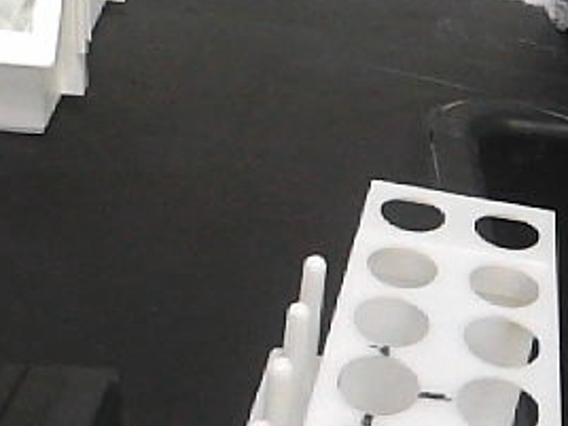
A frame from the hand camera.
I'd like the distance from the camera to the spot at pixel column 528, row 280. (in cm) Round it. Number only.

34

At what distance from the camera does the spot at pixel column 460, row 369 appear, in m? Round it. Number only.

0.30

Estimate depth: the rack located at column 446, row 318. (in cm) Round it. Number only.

32

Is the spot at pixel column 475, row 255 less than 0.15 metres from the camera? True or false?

false

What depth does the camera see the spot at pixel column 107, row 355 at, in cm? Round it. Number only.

44

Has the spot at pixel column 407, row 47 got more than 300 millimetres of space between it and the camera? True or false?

true

